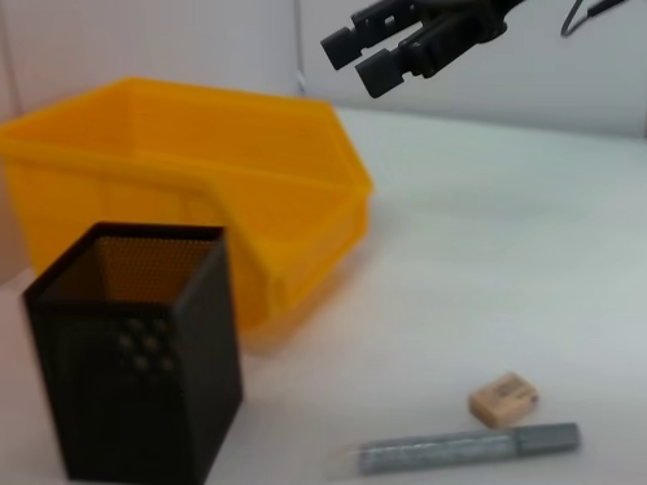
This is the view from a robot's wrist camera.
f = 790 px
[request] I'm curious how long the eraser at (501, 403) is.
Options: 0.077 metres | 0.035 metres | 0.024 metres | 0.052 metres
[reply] 0.035 metres
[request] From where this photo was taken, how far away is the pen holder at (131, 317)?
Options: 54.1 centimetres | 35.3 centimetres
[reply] 35.3 centimetres
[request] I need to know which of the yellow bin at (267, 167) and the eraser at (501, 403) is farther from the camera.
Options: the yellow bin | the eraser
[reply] the yellow bin
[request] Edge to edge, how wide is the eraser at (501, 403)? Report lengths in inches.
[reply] 0.9 inches
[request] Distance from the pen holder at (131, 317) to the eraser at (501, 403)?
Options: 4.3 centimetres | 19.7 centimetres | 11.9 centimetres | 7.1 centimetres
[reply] 19.7 centimetres
